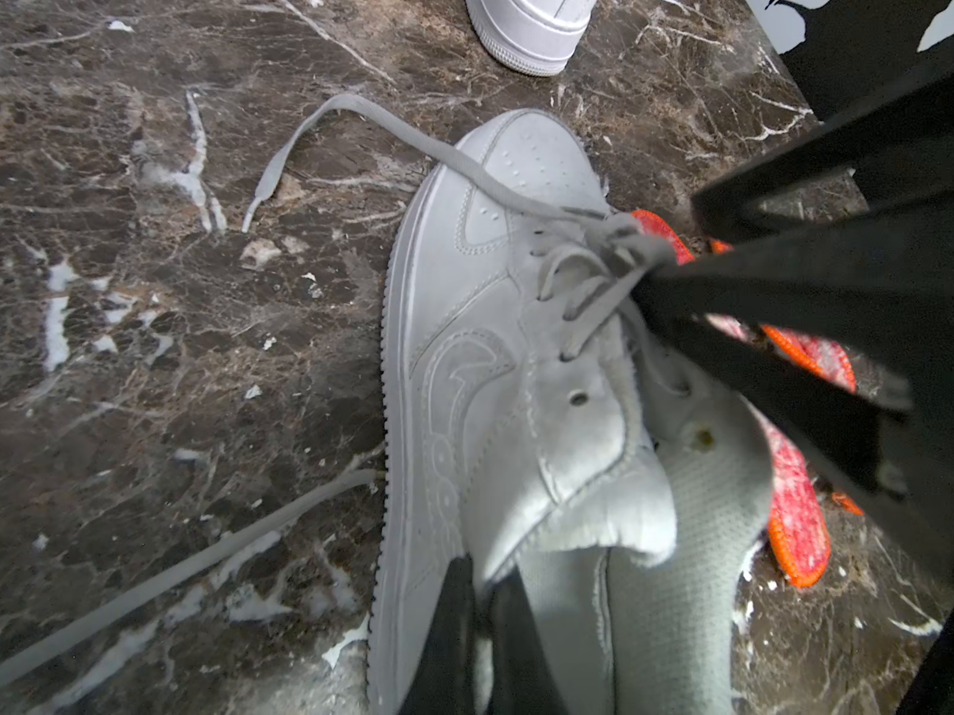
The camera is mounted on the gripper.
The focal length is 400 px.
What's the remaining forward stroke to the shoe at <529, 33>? 25.2 centimeters.
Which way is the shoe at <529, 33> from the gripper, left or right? Right.
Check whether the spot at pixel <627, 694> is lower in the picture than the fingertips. Yes.
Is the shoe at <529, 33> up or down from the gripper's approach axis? Up.
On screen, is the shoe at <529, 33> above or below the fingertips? Above.
